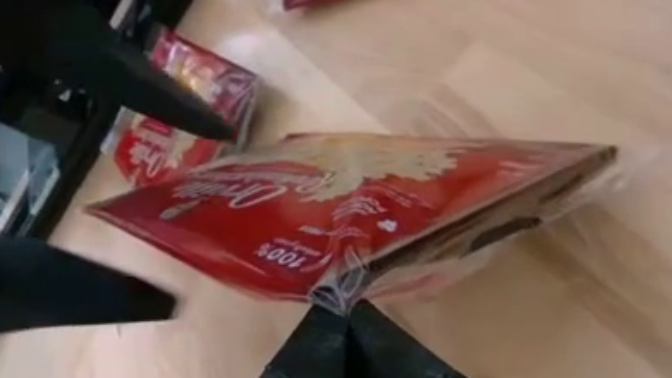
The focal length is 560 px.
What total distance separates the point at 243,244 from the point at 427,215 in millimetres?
45

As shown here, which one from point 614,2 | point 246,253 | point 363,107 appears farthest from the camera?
point 363,107

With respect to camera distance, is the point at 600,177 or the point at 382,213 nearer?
the point at 382,213

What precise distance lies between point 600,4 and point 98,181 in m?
0.39

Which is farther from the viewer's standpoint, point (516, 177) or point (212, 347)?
point (212, 347)

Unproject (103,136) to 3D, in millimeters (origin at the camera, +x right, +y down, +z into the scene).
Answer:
(-199, -45, 468)

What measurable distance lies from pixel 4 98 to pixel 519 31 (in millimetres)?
397

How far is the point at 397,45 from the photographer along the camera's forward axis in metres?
0.25

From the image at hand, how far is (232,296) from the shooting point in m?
0.27

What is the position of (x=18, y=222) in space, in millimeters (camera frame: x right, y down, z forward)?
(-304, 31, 509)

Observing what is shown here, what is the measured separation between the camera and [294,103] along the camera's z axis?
290mm

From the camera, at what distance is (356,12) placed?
282mm

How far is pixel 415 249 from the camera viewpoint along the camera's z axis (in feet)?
0.41

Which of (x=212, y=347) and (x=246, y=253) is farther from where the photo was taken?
(x=212, y=347)

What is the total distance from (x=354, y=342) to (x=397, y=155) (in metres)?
0.08

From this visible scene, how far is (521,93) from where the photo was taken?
197mm

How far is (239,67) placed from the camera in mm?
316

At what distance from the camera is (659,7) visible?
0.17 meters

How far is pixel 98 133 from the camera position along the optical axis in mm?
466

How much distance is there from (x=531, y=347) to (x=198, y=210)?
0.341 feet

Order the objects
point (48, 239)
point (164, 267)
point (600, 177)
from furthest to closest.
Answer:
point (48, 239), point (164, 267), point (600, 177)

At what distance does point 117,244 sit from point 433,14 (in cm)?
26.4

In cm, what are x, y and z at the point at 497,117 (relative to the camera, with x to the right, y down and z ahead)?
(5.6, -2.4, 20.0)
